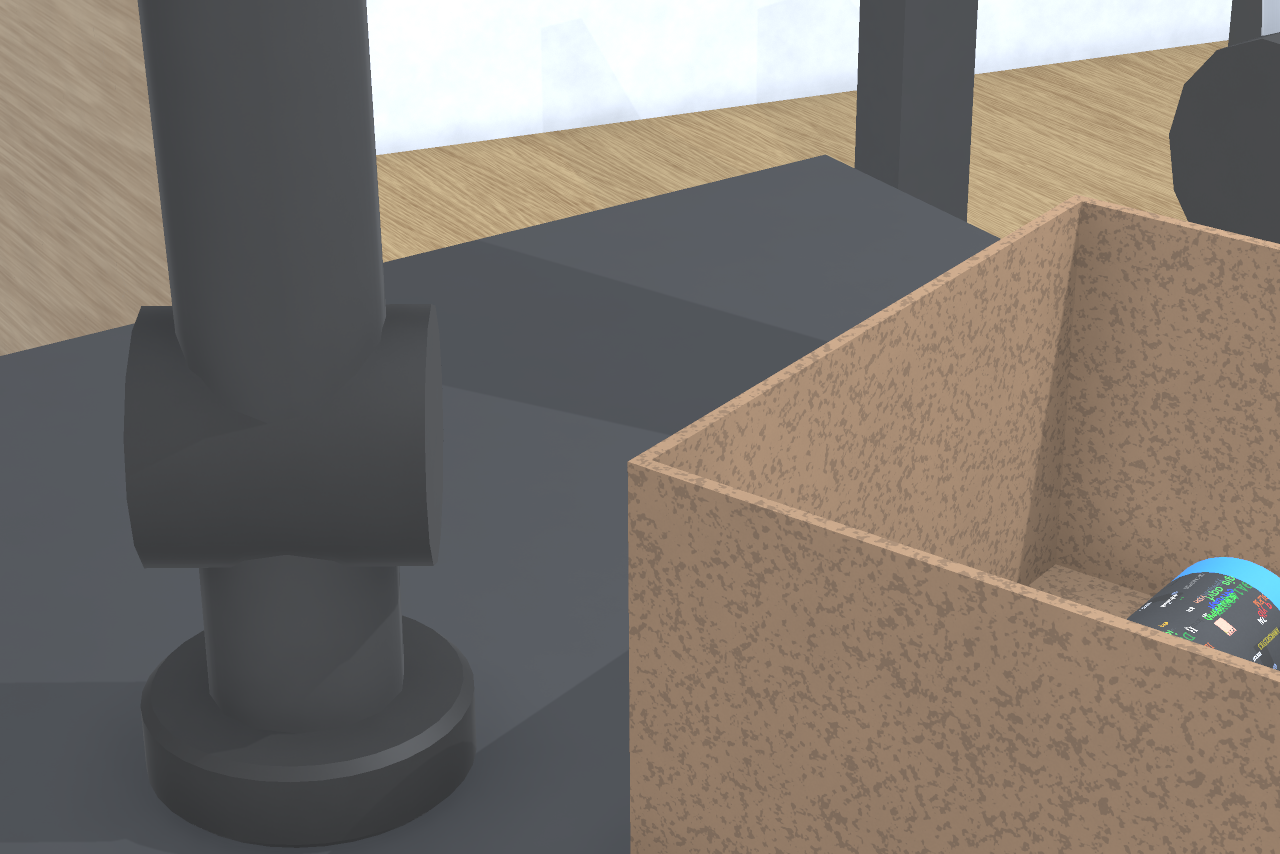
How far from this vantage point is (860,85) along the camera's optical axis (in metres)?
3.18

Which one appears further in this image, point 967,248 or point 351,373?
point 967,248

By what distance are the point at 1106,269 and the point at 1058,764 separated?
32.9cm

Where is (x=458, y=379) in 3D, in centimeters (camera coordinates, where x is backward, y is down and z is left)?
(-135.2, -2.4, 9.0)

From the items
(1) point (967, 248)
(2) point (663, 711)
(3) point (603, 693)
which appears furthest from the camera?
(1) point (967, 248)

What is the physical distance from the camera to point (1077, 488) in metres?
1.15

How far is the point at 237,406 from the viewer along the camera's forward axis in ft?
3.07

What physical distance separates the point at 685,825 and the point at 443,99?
2692 mm

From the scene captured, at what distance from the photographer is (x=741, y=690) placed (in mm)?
898

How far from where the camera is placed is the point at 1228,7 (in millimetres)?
3946

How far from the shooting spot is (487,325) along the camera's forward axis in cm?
141.1

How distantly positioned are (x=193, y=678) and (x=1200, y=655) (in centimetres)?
41.4

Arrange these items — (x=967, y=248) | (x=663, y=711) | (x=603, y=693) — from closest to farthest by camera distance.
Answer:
(x=663, y=711)
(x=603, y=693)
(x=967, y=248)

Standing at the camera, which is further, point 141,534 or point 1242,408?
point 1242,408

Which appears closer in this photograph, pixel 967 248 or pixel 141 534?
pixel 141 534

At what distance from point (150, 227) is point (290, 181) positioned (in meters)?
1.65

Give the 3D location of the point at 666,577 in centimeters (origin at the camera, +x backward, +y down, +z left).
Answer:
(-90.1, 5.0, -0.9)

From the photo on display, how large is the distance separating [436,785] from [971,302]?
274 mm

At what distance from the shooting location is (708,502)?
87.7cm

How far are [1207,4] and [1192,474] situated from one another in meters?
2.95

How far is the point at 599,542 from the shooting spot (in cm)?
119.9

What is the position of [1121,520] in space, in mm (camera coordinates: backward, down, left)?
(-1144, 39, -202)

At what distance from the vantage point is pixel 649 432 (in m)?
1.30
